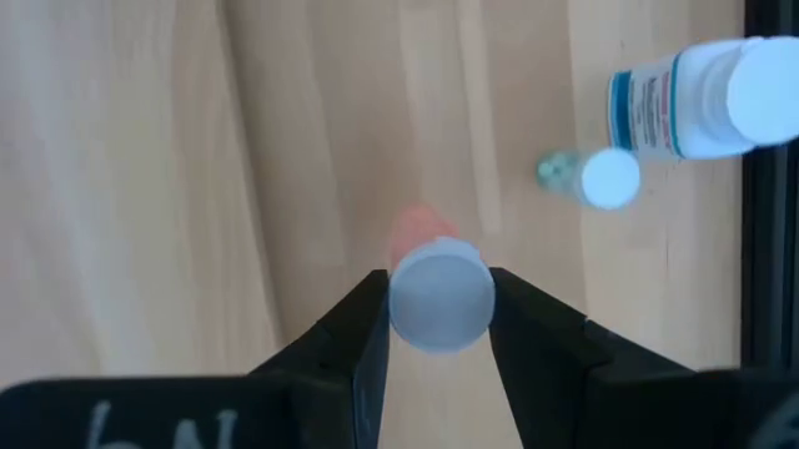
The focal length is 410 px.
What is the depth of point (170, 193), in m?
0.189
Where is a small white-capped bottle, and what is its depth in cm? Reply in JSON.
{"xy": [703, 105], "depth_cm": 16.2}
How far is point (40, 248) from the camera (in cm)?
19.2
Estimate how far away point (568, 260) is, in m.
0.247
